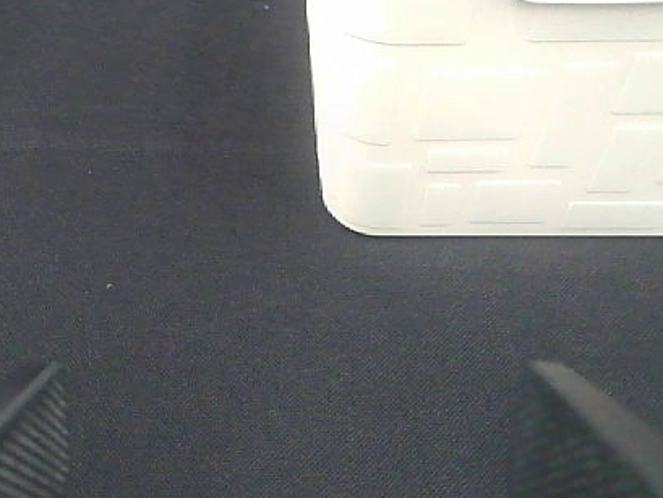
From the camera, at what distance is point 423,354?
0.40 meters

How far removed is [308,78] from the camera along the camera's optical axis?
51.3 cm

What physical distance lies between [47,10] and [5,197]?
6.27 inches

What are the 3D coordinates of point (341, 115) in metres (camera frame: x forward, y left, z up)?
(0.361, -0.004, 0.060)

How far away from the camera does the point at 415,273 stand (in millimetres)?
430

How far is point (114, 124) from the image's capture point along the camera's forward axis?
48.3 cm

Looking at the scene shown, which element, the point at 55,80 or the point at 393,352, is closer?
the point at 393,352

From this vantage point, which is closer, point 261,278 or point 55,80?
point 261,278

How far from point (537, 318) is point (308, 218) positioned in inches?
5.14

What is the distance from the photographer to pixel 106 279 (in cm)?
41.9

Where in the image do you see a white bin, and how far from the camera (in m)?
(532, 93), 0.343 m

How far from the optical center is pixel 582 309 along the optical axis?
1.381ft

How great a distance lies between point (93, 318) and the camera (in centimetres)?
40.5

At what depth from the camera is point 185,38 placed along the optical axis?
529 mm

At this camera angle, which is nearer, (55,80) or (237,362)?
(237,362)

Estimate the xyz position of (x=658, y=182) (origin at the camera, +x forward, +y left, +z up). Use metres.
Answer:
(0.404, -0.158, 0.033)

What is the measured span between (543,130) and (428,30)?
8.6cm

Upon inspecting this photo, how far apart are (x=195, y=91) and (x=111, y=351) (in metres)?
0.18
